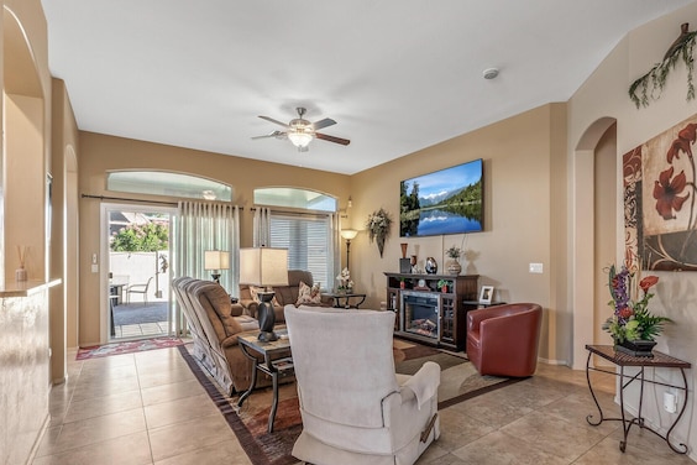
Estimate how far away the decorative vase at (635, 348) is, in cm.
238.3
